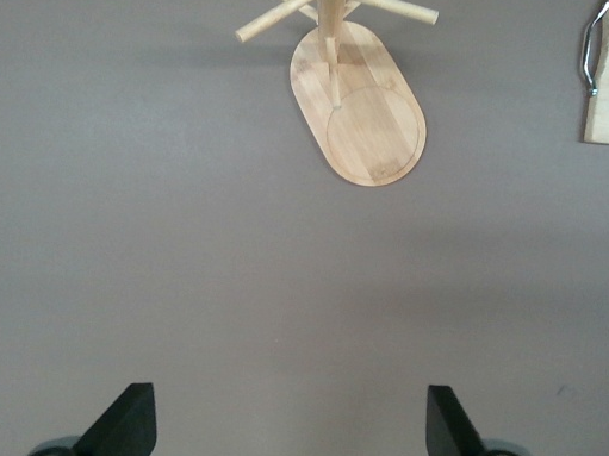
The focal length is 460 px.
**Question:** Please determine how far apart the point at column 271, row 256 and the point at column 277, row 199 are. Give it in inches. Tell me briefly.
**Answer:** Straight line: 3 inches.

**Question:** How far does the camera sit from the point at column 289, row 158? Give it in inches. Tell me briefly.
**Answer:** 24 inches from the camera.

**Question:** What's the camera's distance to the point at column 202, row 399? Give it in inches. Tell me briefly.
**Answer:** Approximately 26 inches.

